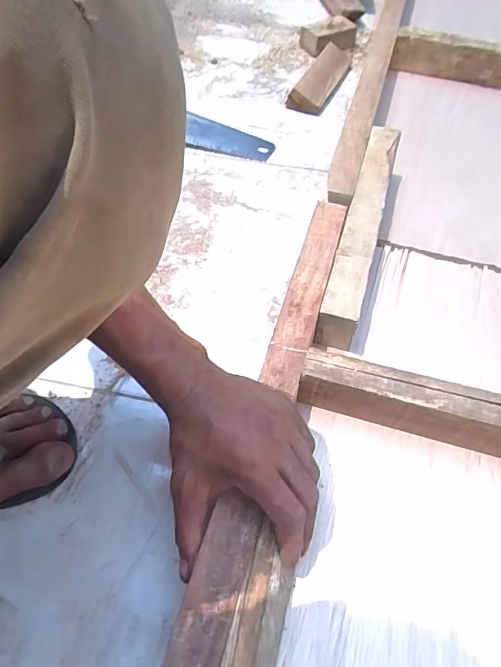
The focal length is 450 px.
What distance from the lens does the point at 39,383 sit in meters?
0.459

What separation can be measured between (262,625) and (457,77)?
88.3 cm

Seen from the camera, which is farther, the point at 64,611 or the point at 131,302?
the point at 64,611

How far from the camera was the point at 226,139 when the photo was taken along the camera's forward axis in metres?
0.698

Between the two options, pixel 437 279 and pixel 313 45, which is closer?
pixel 437 279

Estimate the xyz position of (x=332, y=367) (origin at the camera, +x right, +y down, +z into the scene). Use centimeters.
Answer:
(7.1, 3.0, 39.0)

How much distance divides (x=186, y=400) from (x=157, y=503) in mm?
122

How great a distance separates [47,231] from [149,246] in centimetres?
4.1

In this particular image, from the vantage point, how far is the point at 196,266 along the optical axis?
0.557 m

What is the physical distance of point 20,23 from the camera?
7.7cm

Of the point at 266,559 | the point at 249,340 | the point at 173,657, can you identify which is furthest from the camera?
the point at 249,340

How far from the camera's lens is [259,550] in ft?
1.022

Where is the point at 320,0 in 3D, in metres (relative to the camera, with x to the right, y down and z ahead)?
(0.160, -0.761, 1.030)

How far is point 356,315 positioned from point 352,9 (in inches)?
35.56

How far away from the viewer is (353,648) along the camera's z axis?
1.058 feet

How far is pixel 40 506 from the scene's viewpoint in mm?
394

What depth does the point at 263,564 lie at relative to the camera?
308 mm

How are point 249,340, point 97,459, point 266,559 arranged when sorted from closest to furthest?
point 266,559, point 97,459, point 249,340

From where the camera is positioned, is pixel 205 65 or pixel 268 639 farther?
pixel 205 65

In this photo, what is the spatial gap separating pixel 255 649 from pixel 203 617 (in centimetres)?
3.8

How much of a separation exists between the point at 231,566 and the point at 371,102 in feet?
2.021

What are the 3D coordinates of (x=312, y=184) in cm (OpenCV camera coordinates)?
(8.9, -21.2, 64.5)

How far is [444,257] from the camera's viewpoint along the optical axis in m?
0.541
